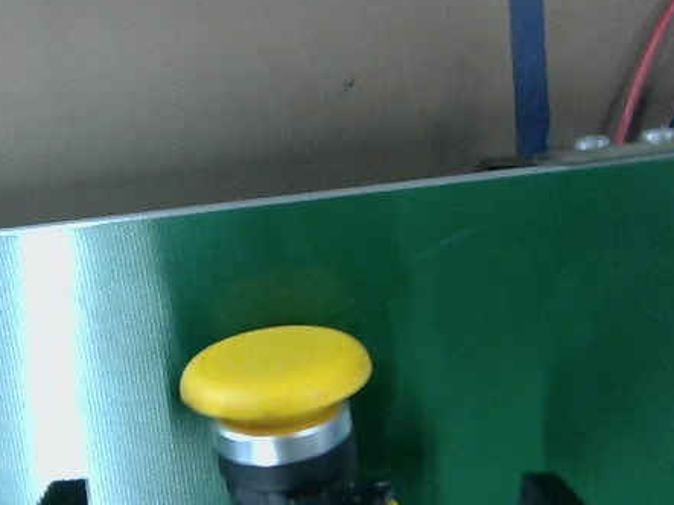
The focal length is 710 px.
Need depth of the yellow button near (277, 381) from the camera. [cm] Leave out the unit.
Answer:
14.5
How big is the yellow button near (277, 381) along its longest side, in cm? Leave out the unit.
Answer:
4.2
